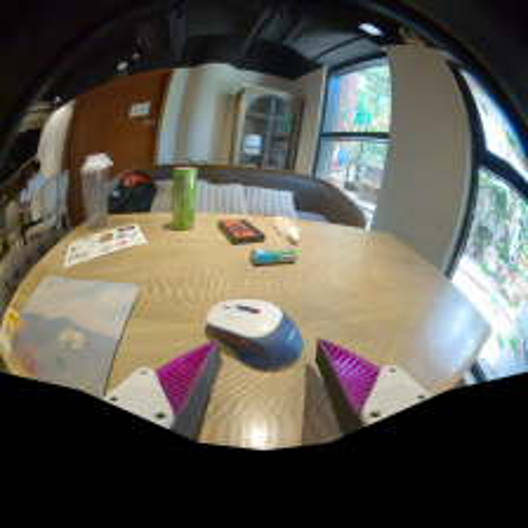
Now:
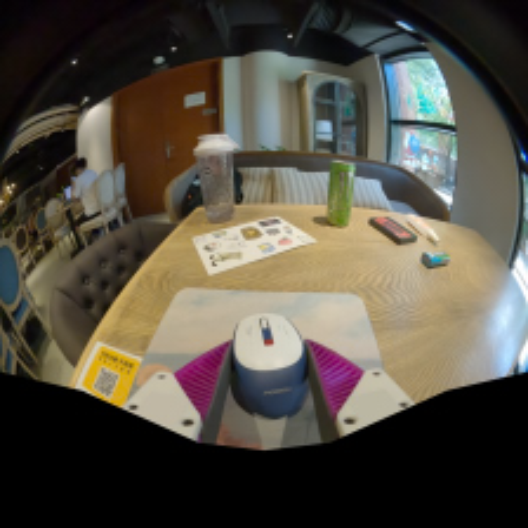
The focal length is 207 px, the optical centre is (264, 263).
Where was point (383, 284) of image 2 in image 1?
[174, 278]
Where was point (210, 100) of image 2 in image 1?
[153, 111]
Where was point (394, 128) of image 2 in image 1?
[325, 141]
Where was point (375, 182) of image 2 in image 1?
[286, 194]
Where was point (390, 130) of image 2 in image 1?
[319, 143]
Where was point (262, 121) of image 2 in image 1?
[195, 134]
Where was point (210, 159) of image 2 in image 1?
[87, 177]
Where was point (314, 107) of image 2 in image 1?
[246, 121]
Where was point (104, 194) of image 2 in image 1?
[48, 200]
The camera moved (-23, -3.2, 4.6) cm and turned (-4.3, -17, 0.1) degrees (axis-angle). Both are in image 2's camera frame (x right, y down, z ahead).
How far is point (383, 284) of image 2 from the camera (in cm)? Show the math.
In image 1: (174, 278)
Lens distortion: too large to triangulate
Depth: about 28.2 cm
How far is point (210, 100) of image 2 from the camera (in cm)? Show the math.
In image 1: (153, 111)
Lens distortion: too large to triangulate
Depth: about 216.6 cm
